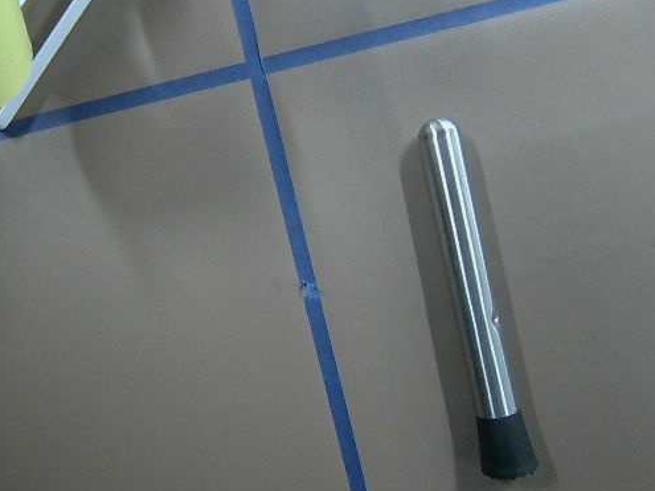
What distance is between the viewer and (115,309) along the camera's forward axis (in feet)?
1.19

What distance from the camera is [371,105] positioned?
0.37m

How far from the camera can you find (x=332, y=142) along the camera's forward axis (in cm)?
36.8

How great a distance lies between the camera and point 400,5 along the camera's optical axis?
1.210 ft

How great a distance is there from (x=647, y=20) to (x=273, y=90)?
224 mm

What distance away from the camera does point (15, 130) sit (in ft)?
1.17

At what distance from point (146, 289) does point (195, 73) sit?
0.13 m

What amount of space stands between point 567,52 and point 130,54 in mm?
257

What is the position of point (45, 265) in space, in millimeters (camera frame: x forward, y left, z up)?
(359, 168, -12)

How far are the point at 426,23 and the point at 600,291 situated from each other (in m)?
0.19

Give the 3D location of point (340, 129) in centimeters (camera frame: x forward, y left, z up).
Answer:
(36.8, -0.8, 6.9)

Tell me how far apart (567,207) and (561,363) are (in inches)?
3.70

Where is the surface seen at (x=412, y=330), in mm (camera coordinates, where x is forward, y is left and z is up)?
(372, -51, -51)

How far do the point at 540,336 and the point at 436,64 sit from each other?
0.17 metres

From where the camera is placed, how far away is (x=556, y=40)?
0.37m

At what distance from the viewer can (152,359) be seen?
36.3cm

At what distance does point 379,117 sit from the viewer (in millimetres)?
369

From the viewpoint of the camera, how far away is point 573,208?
37.6cm
